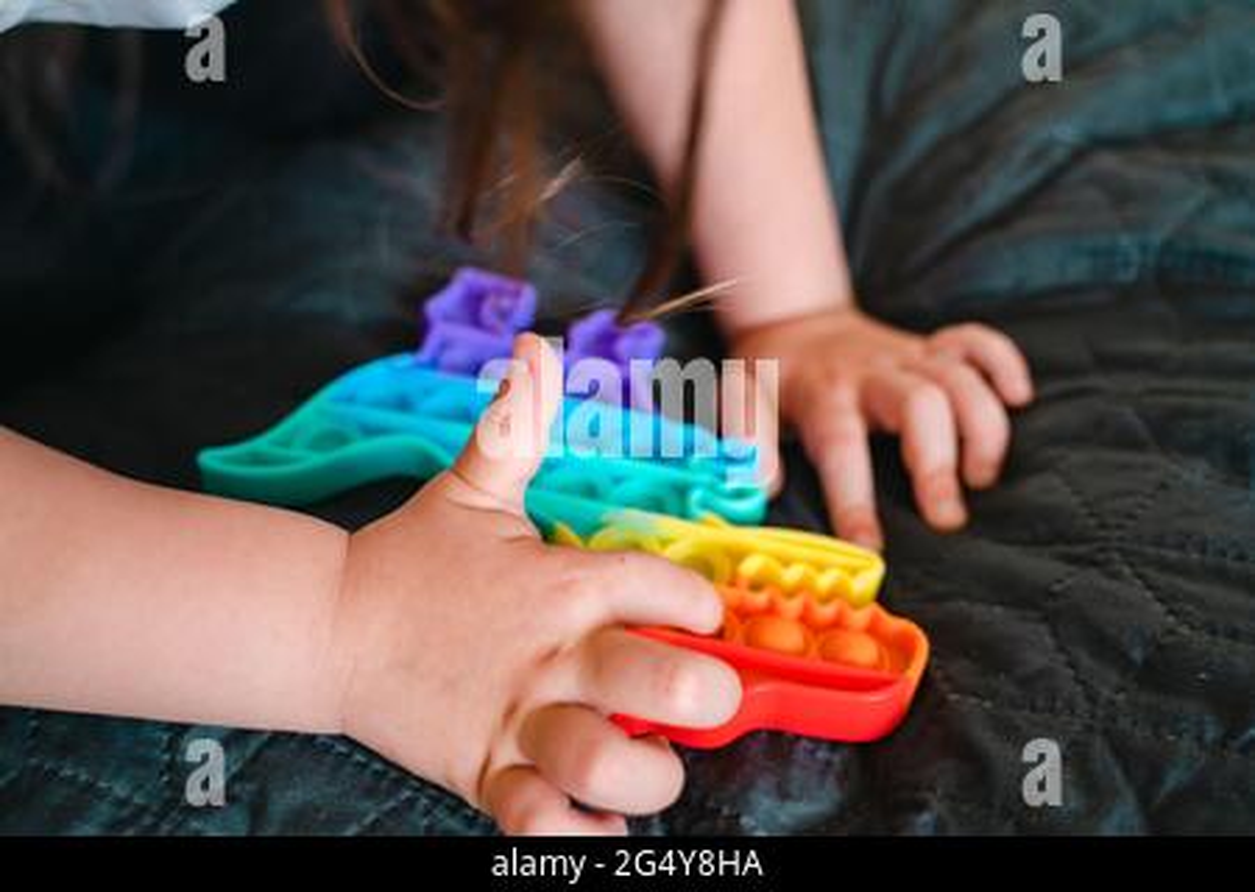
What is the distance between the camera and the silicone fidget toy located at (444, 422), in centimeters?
54.7 cm.
